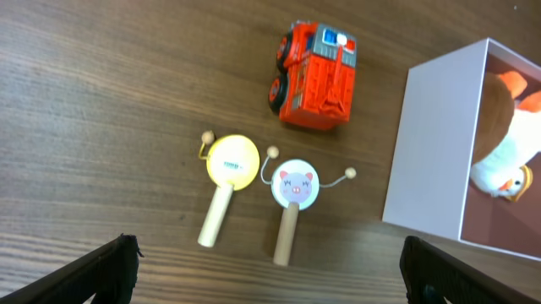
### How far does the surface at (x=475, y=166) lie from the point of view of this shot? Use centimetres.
about 32.9 centimetres

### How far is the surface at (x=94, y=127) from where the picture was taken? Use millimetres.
about 225 millimetres

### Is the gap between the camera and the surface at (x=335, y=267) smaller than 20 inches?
yes

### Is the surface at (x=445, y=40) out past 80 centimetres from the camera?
no

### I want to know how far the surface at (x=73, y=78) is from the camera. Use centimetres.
about 22.2 centimetres

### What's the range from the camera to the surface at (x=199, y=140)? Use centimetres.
about 25.3 centimetres

